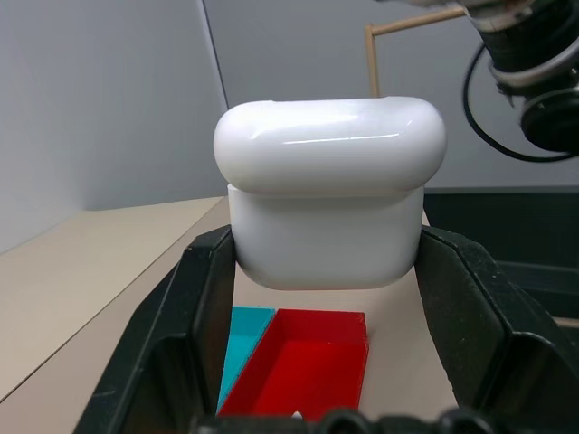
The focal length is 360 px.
Before I do anything, I need to know how wide the white case seen at x=331, y=194 is. Measure in centimeters. Format: JSON Answer: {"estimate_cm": 4.7}
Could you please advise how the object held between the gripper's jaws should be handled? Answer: Grip gently and keep it level.
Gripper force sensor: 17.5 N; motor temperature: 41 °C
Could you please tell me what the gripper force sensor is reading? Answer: The gripper force sensor is reading 17.5 N.
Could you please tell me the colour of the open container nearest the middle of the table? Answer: The open container is red.
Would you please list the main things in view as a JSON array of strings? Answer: ["white rounded case", "black gripper jaws", "red open box", "teal object", "tabletop", "black cable", "part of a robot arm", "grey wall"]
